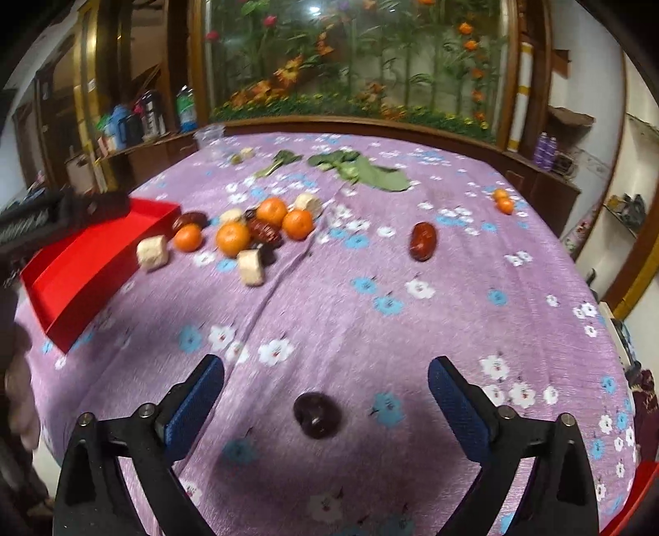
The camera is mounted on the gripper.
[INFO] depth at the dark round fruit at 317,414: 12.4 cm.
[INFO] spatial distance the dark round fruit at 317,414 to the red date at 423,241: 19.3 cm.
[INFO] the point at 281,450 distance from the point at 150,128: 209.9 cm.
